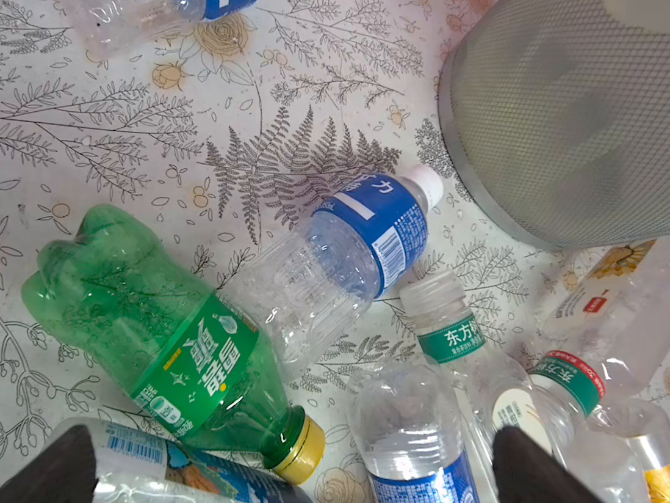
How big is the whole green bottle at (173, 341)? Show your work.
Actual size ≈ 16.1 cm
Opposite edges: (51, 242), (319, 461)
Apparent size = √((319 − 51)² + (461 − 242)²) = 346 px
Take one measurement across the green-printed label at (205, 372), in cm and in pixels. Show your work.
Actual size ≈ 3.2 cm
Opposite edges: (167, 344), (227, 389)
Apparent size = √((227 − 167)² + (389 − 344)²) = 75 px
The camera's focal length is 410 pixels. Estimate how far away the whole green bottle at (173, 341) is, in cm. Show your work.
Depth = focal length × actual size ÷ apparent size = 410 × 16.1 ÷ 346 = 19.1 cm
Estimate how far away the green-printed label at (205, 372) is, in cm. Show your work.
Depth = focal length × actual size ÷ apparent size = 410 × 3.2 ÷ 75 = 17.5 cm
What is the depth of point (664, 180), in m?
0.25
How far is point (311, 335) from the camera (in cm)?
20.9
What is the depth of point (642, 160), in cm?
25.0
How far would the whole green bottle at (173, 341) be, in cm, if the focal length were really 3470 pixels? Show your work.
Depth = focal length × actual size ÷ apparent size = 3470 × 16.1 ÷ 346 = 161.5 cm
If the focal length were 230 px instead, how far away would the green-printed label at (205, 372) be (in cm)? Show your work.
Depth = focal length × actual size ÷ apparent size = 230 × 3.2 ÷ 75 = 9.8 cm
